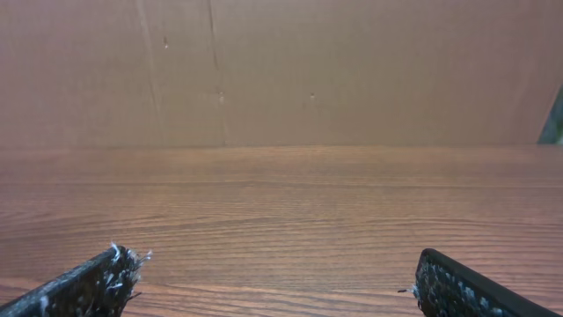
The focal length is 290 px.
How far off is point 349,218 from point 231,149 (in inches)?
12.88

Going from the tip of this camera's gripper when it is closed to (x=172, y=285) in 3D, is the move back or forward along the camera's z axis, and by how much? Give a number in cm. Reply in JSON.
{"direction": "forward", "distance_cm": 21.4}

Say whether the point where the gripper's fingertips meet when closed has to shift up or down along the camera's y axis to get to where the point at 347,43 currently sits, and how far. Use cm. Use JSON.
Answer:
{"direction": "up", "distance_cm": 25.1}

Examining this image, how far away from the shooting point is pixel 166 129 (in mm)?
648

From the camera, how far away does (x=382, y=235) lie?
36.4 cm

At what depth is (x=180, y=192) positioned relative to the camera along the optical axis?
18.95 inches

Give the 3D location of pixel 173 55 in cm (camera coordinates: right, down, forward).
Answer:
(-21.4, -20.6, 57.9)

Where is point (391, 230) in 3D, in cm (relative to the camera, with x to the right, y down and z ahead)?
(14.7, 9.6, 37.4)

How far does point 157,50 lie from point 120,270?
0.589 meters

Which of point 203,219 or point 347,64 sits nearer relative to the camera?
point 203,219

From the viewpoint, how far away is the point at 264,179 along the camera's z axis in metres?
0.509

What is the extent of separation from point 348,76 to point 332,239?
0.342 meters

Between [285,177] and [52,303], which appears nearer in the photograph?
[52,303]

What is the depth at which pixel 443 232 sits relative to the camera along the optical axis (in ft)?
1.196

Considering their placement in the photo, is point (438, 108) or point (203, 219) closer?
point (203, 219)

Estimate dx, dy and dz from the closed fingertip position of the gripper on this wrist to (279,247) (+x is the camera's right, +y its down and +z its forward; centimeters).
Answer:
(0.1, 7.8, 26.0)

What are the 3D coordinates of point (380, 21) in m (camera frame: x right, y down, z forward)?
(0.187, -0.249, 0.522)

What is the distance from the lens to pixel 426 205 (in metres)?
0.418

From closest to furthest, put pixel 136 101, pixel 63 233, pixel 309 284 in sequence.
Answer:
pixel 309 284
pixel 63 233
pixel 136 101

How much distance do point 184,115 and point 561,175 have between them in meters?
0.711

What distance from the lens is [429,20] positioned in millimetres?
514

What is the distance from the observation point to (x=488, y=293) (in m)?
0.064

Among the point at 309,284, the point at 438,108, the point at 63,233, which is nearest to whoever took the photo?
the point at 309,284

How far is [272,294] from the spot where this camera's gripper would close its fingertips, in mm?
226

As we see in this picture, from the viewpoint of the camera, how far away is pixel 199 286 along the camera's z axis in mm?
306

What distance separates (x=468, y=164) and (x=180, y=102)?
586 millimetres

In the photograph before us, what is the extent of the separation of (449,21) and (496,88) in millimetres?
166
